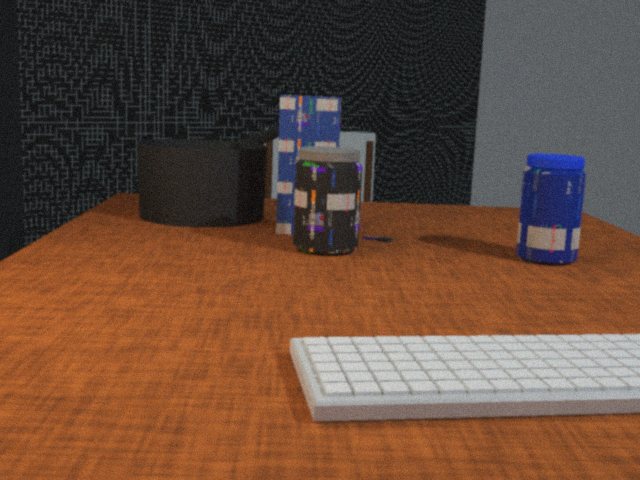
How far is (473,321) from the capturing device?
72.2cm

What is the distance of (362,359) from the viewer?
0.57 m

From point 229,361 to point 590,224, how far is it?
90.8 cm

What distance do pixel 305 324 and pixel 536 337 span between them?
0.20 m

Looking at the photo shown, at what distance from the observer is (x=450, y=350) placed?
584mm

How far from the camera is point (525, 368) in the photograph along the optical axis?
0.56 m

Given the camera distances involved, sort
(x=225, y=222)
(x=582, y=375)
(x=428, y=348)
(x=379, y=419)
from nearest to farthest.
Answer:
(x=379, y=419) < (x=582, y=375) < (x=428, y=348) < (x=225, y=222)

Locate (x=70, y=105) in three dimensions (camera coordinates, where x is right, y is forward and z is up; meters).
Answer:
(-1.216, 3.790, 0.655)

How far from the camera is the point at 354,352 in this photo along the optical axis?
572 mm

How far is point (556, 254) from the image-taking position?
38.13 inches

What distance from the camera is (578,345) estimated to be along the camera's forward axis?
609 mm

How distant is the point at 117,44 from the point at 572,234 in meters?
3.37

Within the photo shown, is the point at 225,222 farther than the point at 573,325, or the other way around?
the point at 225,222

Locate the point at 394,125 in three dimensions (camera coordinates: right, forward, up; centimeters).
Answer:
(52.4, 546.8, 80.5)

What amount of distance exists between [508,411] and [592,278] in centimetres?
46.3

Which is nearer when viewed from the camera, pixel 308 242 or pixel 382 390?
pixel 382 390

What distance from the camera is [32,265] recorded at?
2.848 ft

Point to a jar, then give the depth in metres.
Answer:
(327, 201), 0.960 metres
